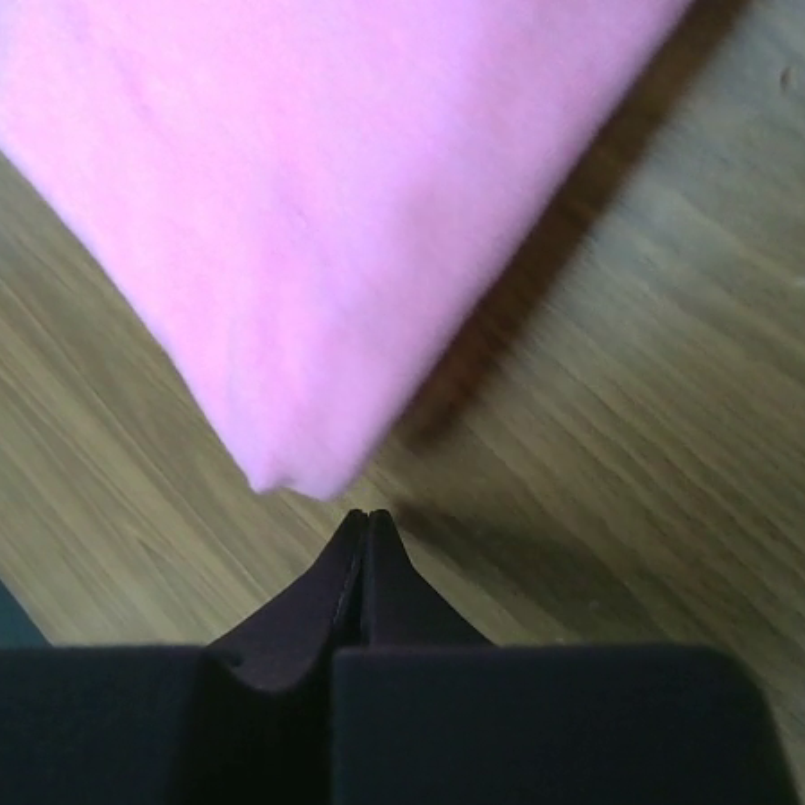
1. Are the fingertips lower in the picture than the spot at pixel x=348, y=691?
No.
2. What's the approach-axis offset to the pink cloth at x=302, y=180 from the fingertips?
That'd be 1.8 centimetres.
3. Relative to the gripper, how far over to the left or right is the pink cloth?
My estimate is 0.9 centimetres left.
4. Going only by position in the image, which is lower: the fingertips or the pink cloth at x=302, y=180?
The fingertips are lower in the image.
